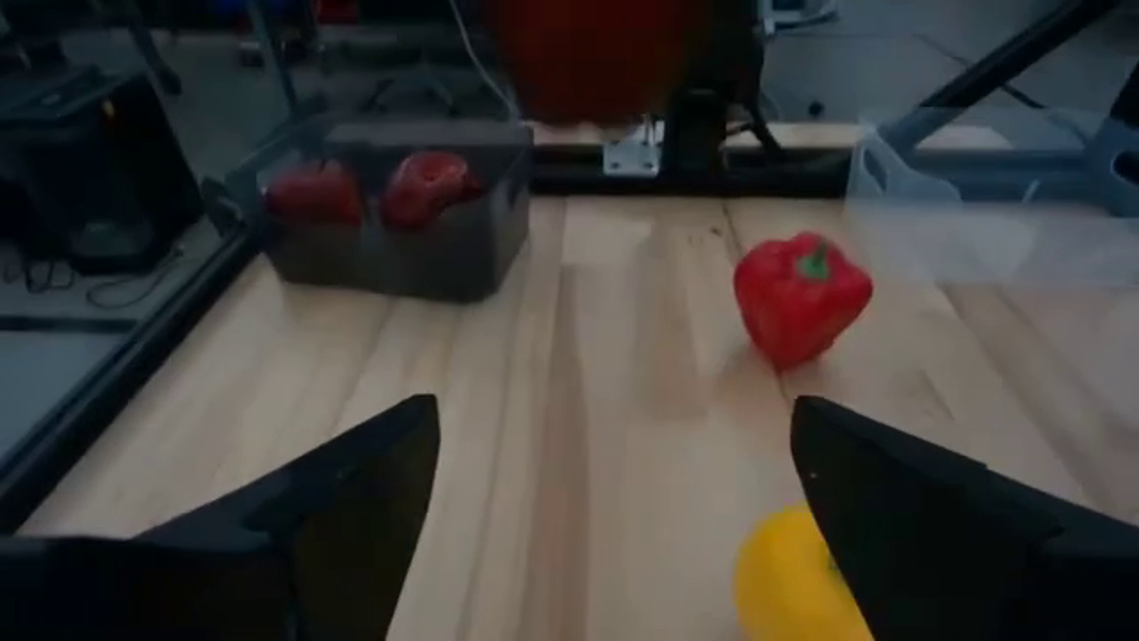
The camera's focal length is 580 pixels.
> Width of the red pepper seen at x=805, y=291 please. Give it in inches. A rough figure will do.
About 3 inches.
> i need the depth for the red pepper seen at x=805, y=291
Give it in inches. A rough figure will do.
About 12 inches.
